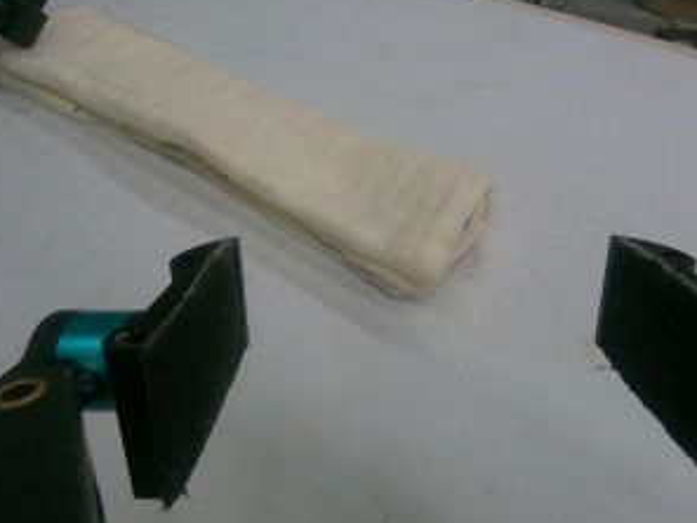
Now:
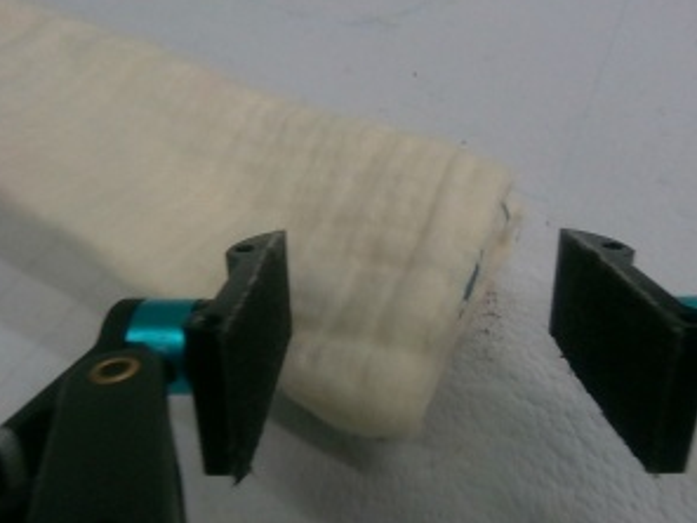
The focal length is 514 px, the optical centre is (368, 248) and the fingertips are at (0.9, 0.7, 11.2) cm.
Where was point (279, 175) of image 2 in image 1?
[365, 172]
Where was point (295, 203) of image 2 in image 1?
[373, 185]
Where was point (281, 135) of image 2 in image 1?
[367, 152]
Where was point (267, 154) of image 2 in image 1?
[358, 161]
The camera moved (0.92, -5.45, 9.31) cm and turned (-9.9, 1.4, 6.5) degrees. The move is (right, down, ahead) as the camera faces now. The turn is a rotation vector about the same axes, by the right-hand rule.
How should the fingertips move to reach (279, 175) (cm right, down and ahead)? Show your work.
Match in image 1: (365, 172)
Lens distortion: small
Corrected for the turn = (365, 172) rotated by (9.9, -1.4, -6.5) degrees = (338, 80)
Parallax in y = 80 - 175 = -95 px
Pixels from centre = 80 - 248 = -168 px
Depth = (focal length * move down - pixels from centre * move ahead) / parallax = (514 * (-5.45) - (-168) * 9.31) / (-95) = (-2801.3 - (-1564.08)) / (-95) = -1237.22 / (-95) = 13.0 cm
Right of the camera = (x - centre x) * depth / focal length = (279 - 368) * 13.0 / 514 = -2.3 cm
Down from the camera = (y - centre y) * depth / focal length = (175 - 248) * 13.0 / 514 = -1.8 cm
From the fingertips = (right, down, depth) - fingertips = (-2.3, -1.8, 13.0) - (0.9, 0.7, 11.2) = (-3.2, -2.5, 1.8) cm
Between the fingers? no
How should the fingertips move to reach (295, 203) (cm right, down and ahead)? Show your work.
Match in image 1: (373, 185)
Lens distortion: small
Corrected for the turn = (373, 185) rotated by (9.9, -1.4, -6.5) degrees = (348, 93)
Parallax in y = 93 - 203 = -110 px
Pixels from centre = 93 - 248 = -155 px
Depth = (focal length * move down - pixels from centre * move ahead) / parallax = (514 * (-5.45) - (-155) * 9.31) / (-110) = (-2801.3 - (-1443.05)) / (-110) = -1358.25 / (-110) = 12.3 cm
Right of the camera = (x - centre x) * depth / focal length = (295 - 368) * 12.3 / 514 = -1.7 cm
Down from the camera = (y - centre y) * depth / focal length = (203 - 248) * 12.3 / 514 = -1.1 cm
From the fingertips = (right, down, depth) - fingertips = (-1.7, -1.1, 12.3) - (0.9, 0.7, 11.2) = (-2.6, -1.8, 1.1) cm
Between the fingers? no
